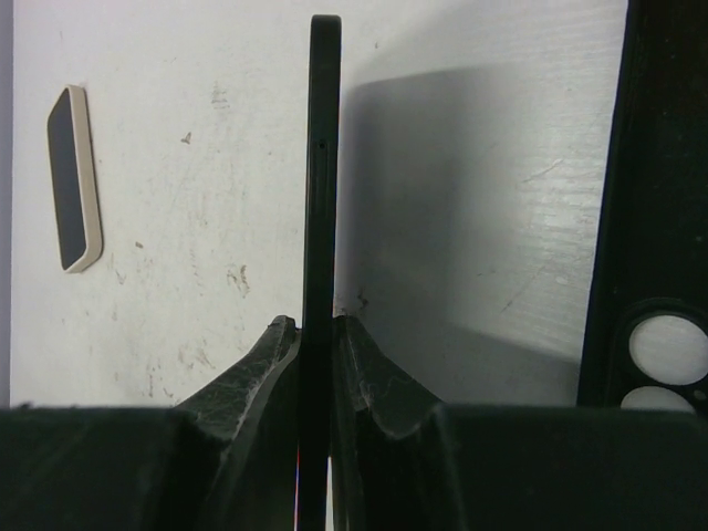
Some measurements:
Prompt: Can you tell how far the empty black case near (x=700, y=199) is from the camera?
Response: 10.9 centimetres.

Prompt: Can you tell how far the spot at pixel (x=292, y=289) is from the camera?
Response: 21.2 centimetres.

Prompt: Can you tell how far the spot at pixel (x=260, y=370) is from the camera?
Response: 9.5 centimetres.

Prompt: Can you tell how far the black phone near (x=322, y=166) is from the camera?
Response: 11.5 centimetres.

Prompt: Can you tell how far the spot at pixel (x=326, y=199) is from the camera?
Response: 11.6 centimetres.

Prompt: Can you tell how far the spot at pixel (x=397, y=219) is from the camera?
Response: 17.2 centimetres.

